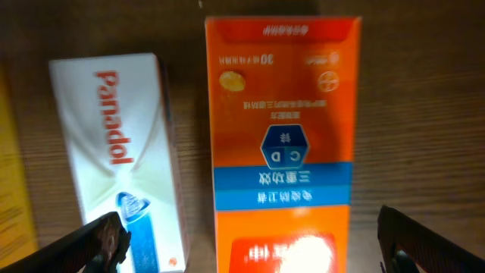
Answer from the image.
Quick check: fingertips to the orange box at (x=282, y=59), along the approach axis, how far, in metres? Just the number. 0.041
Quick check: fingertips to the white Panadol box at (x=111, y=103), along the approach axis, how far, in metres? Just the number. 0.045
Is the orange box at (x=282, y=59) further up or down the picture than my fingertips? Up
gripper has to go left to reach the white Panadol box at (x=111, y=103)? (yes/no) Yes
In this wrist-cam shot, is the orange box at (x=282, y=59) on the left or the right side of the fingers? right
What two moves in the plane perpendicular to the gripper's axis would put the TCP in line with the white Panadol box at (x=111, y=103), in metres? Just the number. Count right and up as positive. [-0.064, 0.035]
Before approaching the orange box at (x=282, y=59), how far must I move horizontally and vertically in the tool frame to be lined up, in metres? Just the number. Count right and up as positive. [0.018, 0.057]
